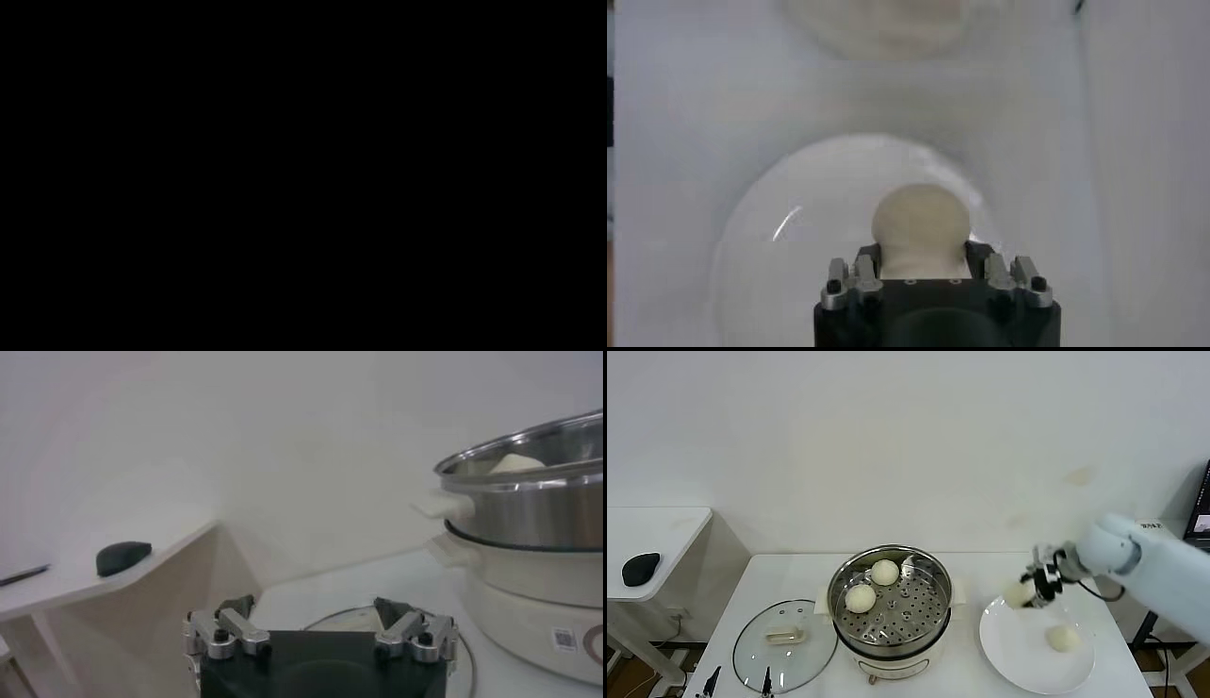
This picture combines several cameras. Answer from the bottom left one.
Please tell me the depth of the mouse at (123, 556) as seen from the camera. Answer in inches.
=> Estimated at 20.3 inches.
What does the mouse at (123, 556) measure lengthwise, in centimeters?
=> About 9.6 centimeters, I think.
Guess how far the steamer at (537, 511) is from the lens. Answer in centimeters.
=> Looks like 27.2 centimeters.
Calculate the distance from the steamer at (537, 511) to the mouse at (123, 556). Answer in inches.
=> Best guess: 22.3 inches.
